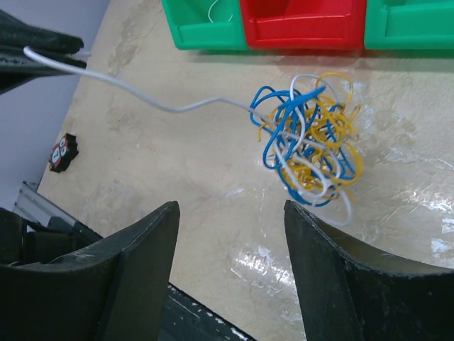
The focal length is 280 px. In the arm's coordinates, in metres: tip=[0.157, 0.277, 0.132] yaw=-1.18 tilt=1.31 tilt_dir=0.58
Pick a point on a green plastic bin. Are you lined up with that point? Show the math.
Green plastic bin: pixel (193, 31)
Spot straight below the gripper: (311, 236)
Gap right in the image ≈ -0.098 m
Gap up in the image ≈ 0.246 m
Image right, in the arm's axes = (cos(yaw), sin(yaw)) = (cos(-1.18), sin(-1.18)) = (0.381, -0.925)
Image up, in the arm's axes = (-sin(yaw), cos(yaw)) = (0.925, 0.381)
Move = gap right * image right + gap up * image up = -0.098 * (0.381, -0.925) + 0.246 * (0.925, 0.381) = (0.190, 0.184) m
Target = tip + move = (0.157, 0.277) + (0.190, 0.184) = (0.347, 0.461) m
Length of the move = sqrt(0.190^2 + 0.184^2) = 0.264 m
Lined up (within 0.02 m)? 0.264 >= 0.02, so no
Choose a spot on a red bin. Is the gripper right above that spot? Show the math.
Red bin: pixel (277, 24)
Spot straight below the gripper: (311, 236)
Gap right in the image ≈ 0.009 m (as if seen from straight overhead; perspective puts the point's pixel left of the landing spot)
Gap up in the image ≈ 0.189 m
Image right, in the arm's axes = (cos(yaw), sin(yaw)) = (cos(-1.18), sin(-1.18)) = (0.381, -0.925)
Image up, in the arm's axes = (-sin(yaw), cos(yaw)) = (0.925, 0.381)
Move = gap right * image right + gap up * image up = 0.009 * (0.381, -0.925) + 0.189 * (0.925, 0.381) = (0.178, 0.064) m
Target = tip + move = (0.157, 0.277) + (0.178, 0.064) = (0.335, 0.341) m
Length of the move = sqrt(0.178^2 + 0.064^2) = 0.189 m
Lined up (within 0.02 m)? 0.189 >= 0.02, so no
